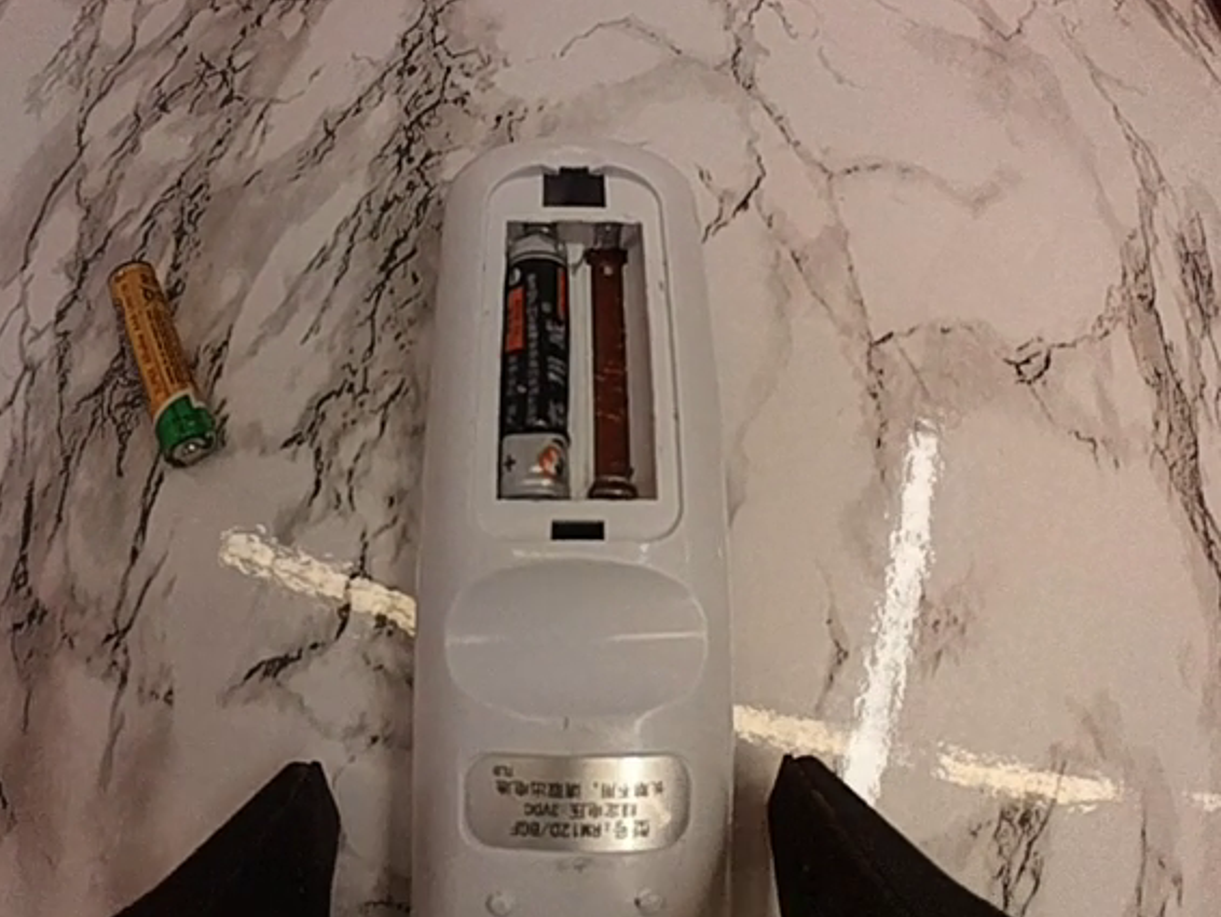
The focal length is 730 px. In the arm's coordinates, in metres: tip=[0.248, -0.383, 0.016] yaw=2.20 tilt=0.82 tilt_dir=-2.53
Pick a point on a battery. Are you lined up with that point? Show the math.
Battery: pixel (182, 421)
Where the gripper would land if lowered vertically: (551, 803)
Gap right in the image ≈ -0.061 m
Gap up in the image ≈ 0.058 m
Image right, in the arm's axes = (cos(yaw), sin(yaw)) = (cos(2.20), sin(2.20)) = (-0.589, 0.808)
Image up, in the arm's axes = (-sin(yaw), cos(yaw)) = (-0.808, -0.589)
Move = gap right × image right + gap up × image up = -0.061 × (-0.589, 0.808) + 0.058 × (-0.808, -0.589) = (-0.011, -0.083) m
Goal = tip + move = (0.248, -0.383) + (-0.011, -0.083) = (0.237, -0.466) m
Length of the move = √((-0.011)² + (-0.083)²) = 0.084 m
Lined up (within 0.02 m)? 0.084 ≥ 0.02, so no
